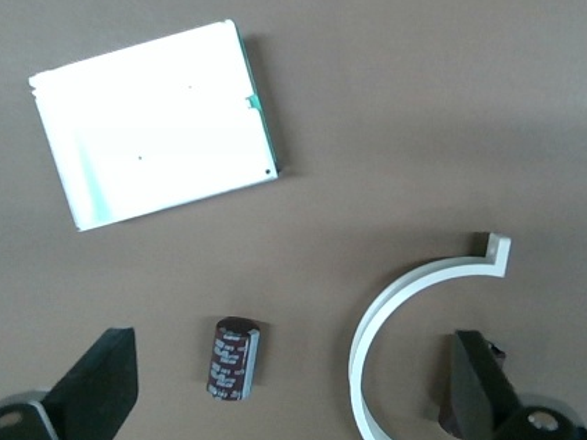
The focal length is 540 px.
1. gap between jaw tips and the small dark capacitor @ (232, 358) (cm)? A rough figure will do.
Estimated at 21 cm.
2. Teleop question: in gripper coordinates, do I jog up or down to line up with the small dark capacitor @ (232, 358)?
You'd move down.
